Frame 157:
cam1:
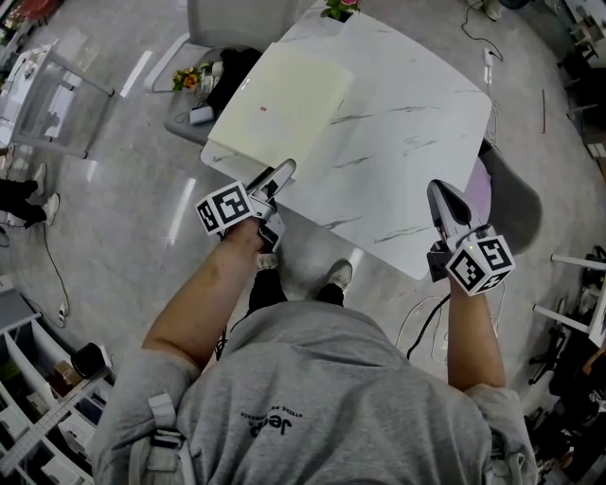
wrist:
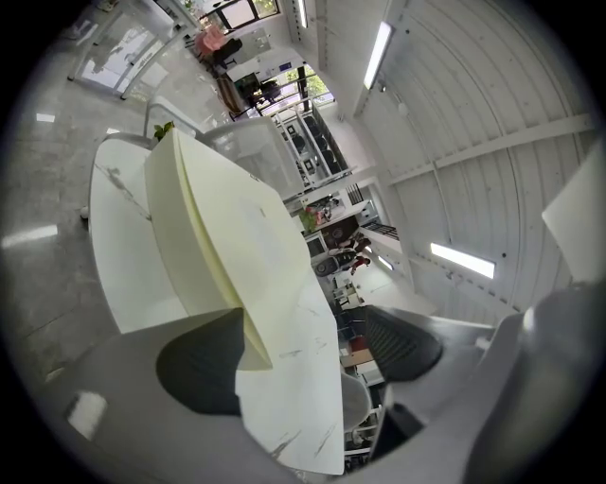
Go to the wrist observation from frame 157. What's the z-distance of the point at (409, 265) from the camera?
roughly 3.41 m
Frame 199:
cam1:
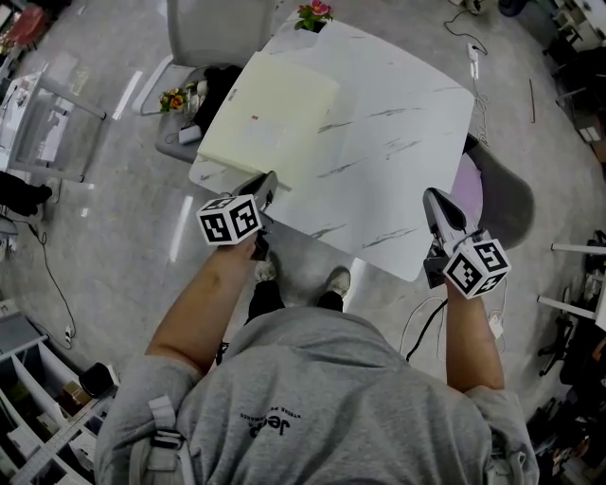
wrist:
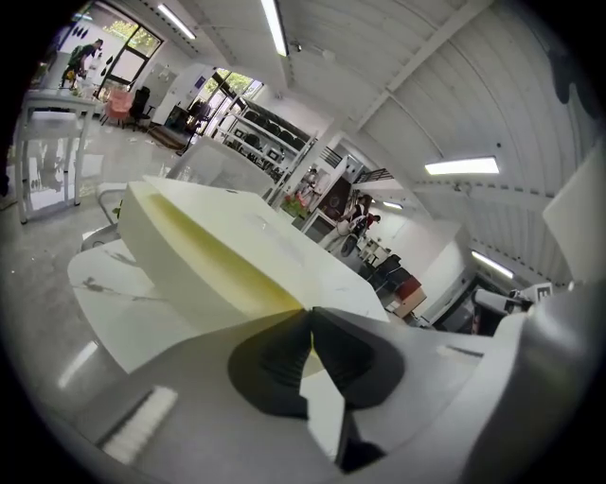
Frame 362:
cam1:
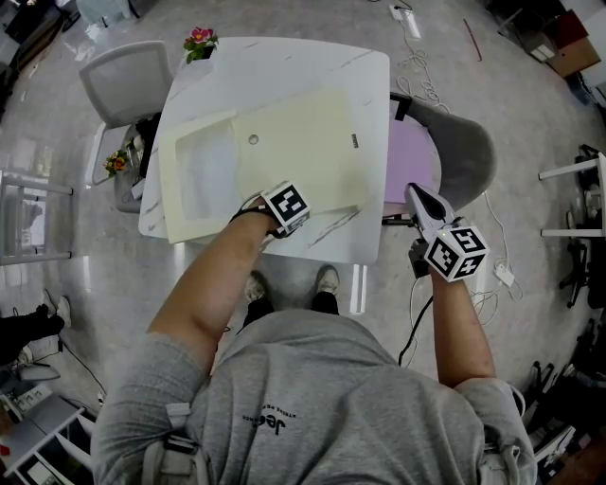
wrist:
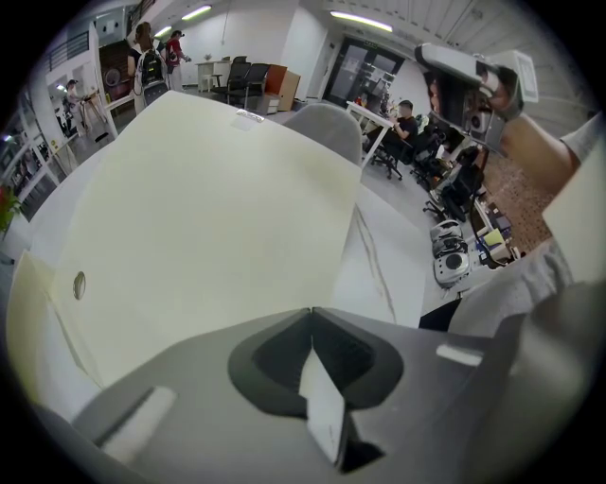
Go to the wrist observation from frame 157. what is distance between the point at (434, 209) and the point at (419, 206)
roughly 0.43 m
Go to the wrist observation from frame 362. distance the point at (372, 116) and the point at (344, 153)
roughly 1.52 m
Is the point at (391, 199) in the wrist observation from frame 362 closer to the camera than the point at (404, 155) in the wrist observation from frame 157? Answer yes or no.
yes
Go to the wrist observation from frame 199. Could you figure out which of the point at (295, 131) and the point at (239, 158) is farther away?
the point at (295, 131)
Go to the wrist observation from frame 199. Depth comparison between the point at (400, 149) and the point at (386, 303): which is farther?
the point at (386, 303)
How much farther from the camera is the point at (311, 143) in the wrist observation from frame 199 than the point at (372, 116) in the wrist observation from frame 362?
1.61 m
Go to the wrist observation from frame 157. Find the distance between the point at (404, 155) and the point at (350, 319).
roughly 3.69 m
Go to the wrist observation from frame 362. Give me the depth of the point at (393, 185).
roughly 2.11 m
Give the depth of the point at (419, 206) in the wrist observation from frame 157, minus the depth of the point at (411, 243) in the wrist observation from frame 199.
-1.21 m
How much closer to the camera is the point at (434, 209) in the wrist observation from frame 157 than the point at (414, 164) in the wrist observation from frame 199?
0.38 m
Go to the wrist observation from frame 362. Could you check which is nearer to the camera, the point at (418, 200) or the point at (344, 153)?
the point at (344, 153)
